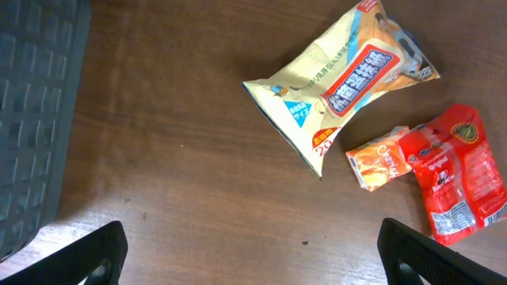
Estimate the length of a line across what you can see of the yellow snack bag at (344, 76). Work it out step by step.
Real size ≈ 18.0 cm
Endpoints: (280, 131), (401, 29)
Apparent size = √((401 − 280)² + (131 − 29)²) = 158 px
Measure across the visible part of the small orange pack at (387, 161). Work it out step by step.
Real size ≈ 4.9 cm
Endpoints: (376, 139), (395, 177)
Apparent size = √((395 − 376)² + (177 − 139)²) = 42 px
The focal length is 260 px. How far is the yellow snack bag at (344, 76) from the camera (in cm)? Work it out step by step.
Depth = focal length × real size ÷ apparent size = 260 × 18.0 ÷ 158 = 29.6 cm
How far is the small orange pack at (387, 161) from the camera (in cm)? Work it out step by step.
Depth = focal length × real size ÷ apparent size = 260 × 4.9 ÷ 42 = 30.3 cm
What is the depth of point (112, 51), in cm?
33.0
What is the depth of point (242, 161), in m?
0.335
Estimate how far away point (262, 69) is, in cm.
32.7
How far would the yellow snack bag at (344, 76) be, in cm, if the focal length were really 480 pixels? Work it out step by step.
Depth = focal length × real size ÷ apparent size = 480 × 18.0 ÷ 158 = 54.7 cm
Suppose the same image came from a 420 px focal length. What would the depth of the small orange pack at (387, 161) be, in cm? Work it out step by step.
Depth = focal length × real size ÷ apparent size = 420 × 4.9 ÷ 42 = 49.0 cm
